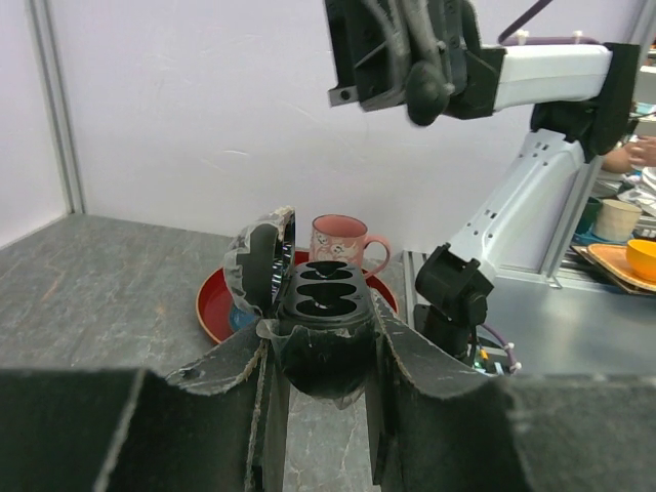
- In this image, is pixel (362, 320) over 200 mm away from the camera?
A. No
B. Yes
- A. No
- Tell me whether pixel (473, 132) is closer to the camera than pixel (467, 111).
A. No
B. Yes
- A. No
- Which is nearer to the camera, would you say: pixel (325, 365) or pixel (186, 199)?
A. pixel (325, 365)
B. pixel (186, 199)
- A. pixel (325, 365)
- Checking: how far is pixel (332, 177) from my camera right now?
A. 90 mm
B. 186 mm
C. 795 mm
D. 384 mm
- C. 795 mm
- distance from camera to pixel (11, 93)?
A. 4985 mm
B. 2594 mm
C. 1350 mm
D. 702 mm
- D. 702 mm
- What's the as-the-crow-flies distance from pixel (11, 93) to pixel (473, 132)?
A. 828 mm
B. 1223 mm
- A. 828 mm
